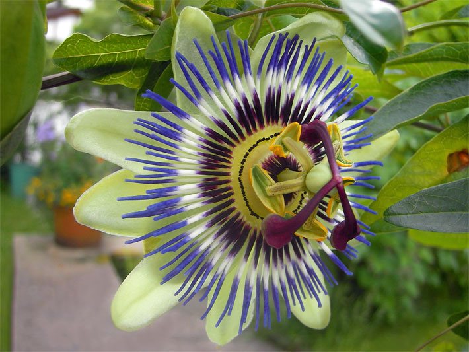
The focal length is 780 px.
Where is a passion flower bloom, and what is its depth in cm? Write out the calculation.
Position in the image: (235, 179)
Edge pixels: (140, 327), (312, 15)
Apparent size = √((312 − 140)² + (327 − 15)²) = 356 px
True size ≈ 8.5 cm
Depth = focal length × true size / apparent size = 780 × 8.5 / 356 = 18.6 cm
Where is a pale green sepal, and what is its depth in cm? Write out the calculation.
Position in the image: (113, 210)
Edge pixels: (78, 199), (207, 209)
Apparent size = √((207 − 78)² + (209 − 199)²) = 129 px
True size ≈ 3.0 cm
Depth = focal length × true size / apparent size = 780 × 3.0 / 129 = 18.1 cm
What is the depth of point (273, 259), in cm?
20.0
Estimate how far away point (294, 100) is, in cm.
19.5
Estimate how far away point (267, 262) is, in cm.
19.8
